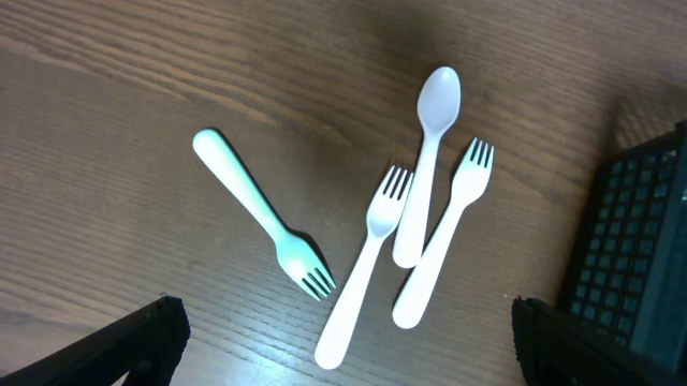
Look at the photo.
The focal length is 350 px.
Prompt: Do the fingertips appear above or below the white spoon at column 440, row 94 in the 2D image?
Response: The fingertips appear below the white spoon at column 440, row 94 in the 2D image.

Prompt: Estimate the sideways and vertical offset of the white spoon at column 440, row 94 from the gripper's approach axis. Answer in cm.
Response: It's 7.4 centimetres right and 2.2 centimetres up in the gripper's frame.

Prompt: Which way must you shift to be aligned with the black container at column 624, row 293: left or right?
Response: The black container at column 624, row 293? right.

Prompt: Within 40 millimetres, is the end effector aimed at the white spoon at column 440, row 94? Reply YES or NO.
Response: NO

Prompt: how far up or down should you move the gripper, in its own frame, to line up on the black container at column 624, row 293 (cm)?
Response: Go 7.6 centimetres down.

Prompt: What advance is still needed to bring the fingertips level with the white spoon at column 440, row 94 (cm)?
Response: Looks like 20.7 centimetres.

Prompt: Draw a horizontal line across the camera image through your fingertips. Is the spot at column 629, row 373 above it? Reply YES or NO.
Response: NO.

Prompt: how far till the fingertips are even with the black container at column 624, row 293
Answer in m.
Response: About 0.093 metres along the axis.

